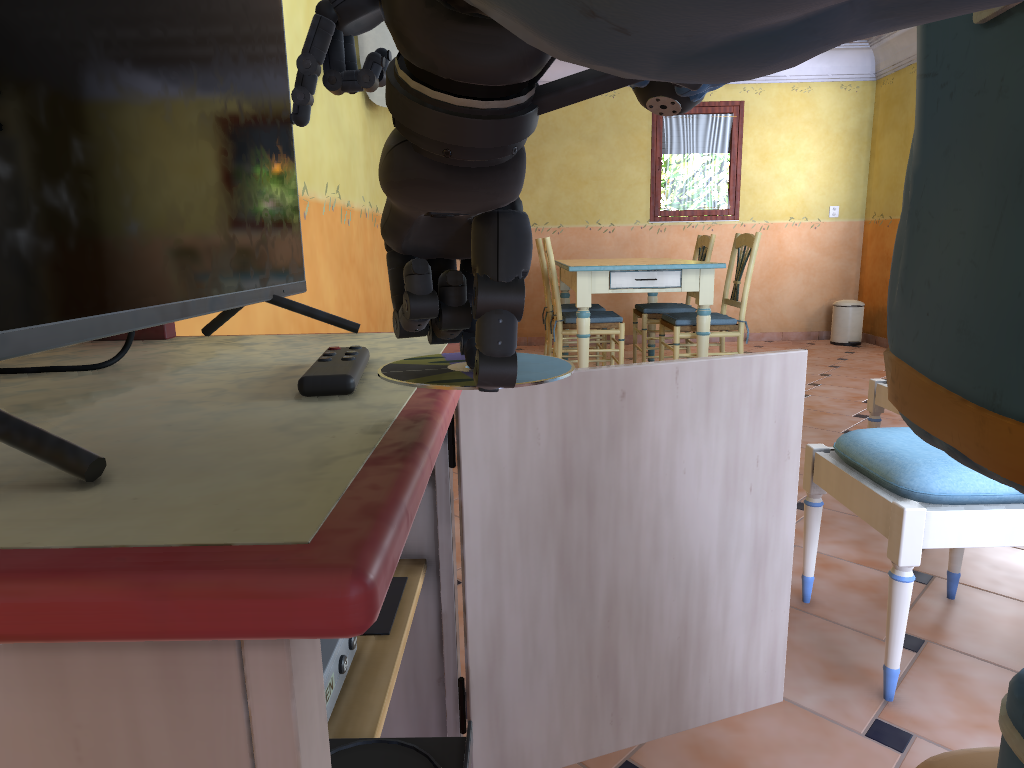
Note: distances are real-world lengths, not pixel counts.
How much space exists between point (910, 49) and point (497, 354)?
627.6cm

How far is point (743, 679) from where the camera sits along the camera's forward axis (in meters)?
1.120

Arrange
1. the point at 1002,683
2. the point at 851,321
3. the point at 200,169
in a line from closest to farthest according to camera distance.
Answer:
the point at 200,169
the point at 1002,683
the point at 851,321

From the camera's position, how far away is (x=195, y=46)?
65.8cm

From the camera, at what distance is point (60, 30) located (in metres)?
0.462

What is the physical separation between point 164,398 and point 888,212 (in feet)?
20.504

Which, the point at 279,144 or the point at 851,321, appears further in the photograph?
the point at 851,321

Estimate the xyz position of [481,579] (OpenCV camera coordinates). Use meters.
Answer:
(-0.042, 0.270, 0.916)

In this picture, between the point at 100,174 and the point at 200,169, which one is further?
the point at 200,169

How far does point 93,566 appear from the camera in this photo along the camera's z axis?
246mm

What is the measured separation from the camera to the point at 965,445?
30.7 centimetres

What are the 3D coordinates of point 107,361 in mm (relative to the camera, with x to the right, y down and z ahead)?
(-400, -22, 657)

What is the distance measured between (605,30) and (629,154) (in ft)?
20.307

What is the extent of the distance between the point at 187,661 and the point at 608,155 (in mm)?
6033

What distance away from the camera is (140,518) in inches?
11.30

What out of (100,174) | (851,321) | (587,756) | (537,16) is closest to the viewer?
(537,16)

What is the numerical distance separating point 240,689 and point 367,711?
15.95 inches

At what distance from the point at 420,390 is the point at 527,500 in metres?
0.423

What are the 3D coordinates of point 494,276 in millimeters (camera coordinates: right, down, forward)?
(-8, -50, 312)

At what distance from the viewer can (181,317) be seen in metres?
0.620

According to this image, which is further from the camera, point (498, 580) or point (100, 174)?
point (498, 580)

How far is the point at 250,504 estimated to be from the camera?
0.300m

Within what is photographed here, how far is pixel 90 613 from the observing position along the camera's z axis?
0.779 ft
